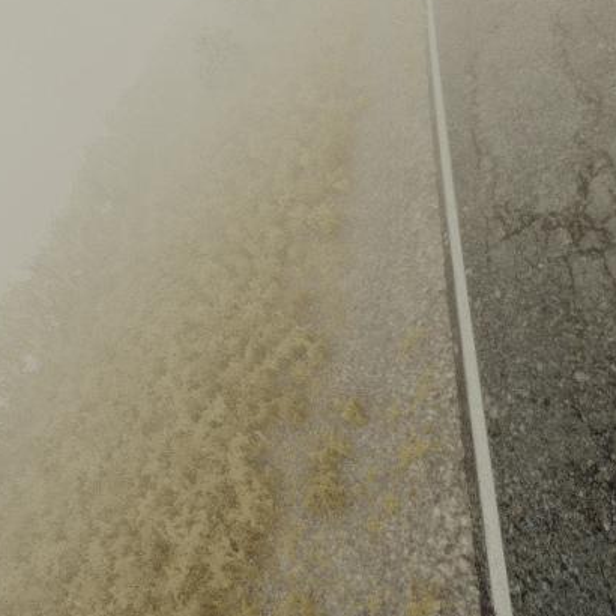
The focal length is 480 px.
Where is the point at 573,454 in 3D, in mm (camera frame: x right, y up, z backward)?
(2709, -1451, -5461)

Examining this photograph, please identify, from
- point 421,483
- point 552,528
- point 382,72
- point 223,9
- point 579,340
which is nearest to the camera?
point 552,528

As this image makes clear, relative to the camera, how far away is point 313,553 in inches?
268

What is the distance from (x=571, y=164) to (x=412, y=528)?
5.51 m

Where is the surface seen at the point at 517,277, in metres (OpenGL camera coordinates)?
(2.85, 0.48, -6.85)

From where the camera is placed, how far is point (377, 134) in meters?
11.1

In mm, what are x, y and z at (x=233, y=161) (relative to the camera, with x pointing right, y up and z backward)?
(-2391, 4713, -14666)

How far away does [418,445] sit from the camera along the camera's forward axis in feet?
21.3

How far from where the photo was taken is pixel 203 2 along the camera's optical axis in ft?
96.0

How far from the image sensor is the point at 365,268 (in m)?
8.98

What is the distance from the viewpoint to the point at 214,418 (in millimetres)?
8986

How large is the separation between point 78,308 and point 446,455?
12.7 m

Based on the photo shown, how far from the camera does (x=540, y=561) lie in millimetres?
5227

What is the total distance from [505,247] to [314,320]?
351 centimetres

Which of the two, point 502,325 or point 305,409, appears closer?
point 502,325

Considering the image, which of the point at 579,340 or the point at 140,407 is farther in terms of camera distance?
the point at 140,407

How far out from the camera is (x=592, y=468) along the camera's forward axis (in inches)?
209

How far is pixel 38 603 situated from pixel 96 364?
530 cm

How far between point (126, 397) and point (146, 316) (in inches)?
104

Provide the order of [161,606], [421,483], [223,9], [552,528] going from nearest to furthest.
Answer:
[552,528] < [421,483] < [161,606] < [223,9]

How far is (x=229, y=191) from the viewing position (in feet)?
47.9

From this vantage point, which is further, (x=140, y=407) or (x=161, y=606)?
(x=140, y=407)
